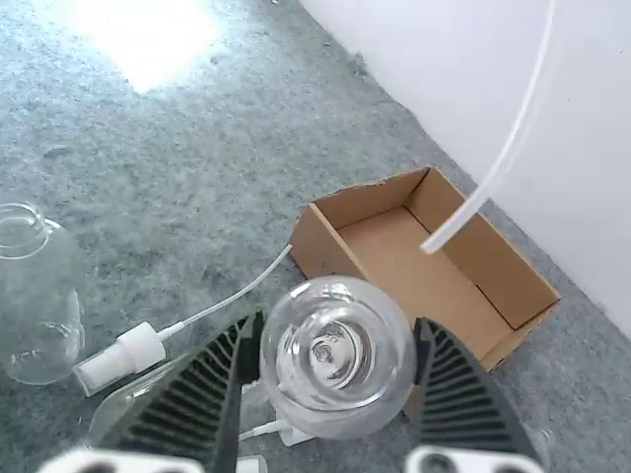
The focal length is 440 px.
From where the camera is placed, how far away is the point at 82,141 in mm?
369

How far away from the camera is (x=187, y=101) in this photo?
448 mm

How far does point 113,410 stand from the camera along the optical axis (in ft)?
0.810

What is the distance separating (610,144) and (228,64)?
0.430 m

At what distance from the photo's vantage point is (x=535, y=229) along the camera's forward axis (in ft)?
1.843

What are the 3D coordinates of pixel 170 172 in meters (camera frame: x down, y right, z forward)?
(-0.056, -0.134, 0.384)

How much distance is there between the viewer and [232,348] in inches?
4.37

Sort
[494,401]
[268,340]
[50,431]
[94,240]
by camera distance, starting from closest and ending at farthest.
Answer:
[494,401] < [268,340] < [50,431] < [94,240]

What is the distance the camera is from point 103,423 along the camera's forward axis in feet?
0.797

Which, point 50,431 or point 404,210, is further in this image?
point 404,210

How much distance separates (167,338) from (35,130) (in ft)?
0.689

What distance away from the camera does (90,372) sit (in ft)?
0.792

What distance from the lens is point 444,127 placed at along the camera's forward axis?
2.025ft

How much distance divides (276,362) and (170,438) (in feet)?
0.136

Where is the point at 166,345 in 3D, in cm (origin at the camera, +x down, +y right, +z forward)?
(6.9, -10.3, 28.8)

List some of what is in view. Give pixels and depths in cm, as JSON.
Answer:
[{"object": "box", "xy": [414, 267], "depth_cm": 44.5}]

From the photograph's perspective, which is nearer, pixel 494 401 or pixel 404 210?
pixel 494 401

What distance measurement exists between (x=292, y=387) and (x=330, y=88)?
1.689 ft
